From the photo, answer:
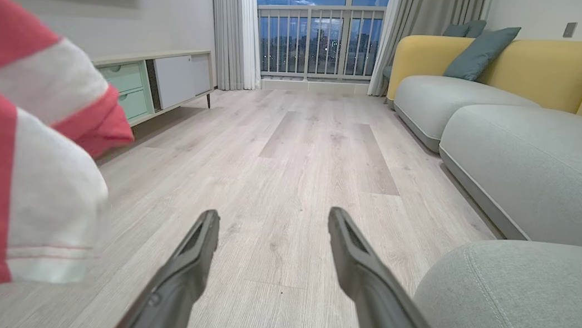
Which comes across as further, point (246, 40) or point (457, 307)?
point (246, 40)

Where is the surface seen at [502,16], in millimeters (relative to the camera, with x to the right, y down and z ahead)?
(2107, -1469, 2896)

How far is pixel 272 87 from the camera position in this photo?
3.940m

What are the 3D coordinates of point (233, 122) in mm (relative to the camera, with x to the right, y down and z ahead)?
(-482, -345, 2337)

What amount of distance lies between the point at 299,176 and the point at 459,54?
2.091 meters

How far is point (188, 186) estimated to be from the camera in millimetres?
1293

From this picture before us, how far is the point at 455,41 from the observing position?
100.72 inches

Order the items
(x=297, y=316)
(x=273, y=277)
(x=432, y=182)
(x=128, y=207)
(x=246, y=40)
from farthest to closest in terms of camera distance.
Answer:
(x=246, y=40) → (x=432, y=182) → (x=128, y=207) → (x=273, y=277) → (x=297, y=316)

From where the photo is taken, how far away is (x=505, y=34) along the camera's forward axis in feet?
7.116

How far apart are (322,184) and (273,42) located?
315.8cm

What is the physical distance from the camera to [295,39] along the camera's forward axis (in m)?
3.919

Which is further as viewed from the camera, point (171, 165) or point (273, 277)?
point (171, 165)

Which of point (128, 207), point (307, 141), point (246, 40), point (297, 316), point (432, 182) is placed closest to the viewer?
point (297, 316)

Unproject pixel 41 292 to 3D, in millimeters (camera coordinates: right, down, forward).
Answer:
(-696, 357, 701)

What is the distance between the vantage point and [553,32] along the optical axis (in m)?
2.180

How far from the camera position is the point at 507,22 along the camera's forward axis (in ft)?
9.131

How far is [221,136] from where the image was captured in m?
1.984

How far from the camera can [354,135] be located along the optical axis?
83.51 inches

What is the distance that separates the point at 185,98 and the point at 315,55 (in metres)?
2.360

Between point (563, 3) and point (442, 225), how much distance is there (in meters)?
2.234

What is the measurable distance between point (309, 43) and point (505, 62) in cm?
242.3

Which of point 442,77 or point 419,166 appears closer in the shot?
point 419,166

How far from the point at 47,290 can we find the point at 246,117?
6.462 feet
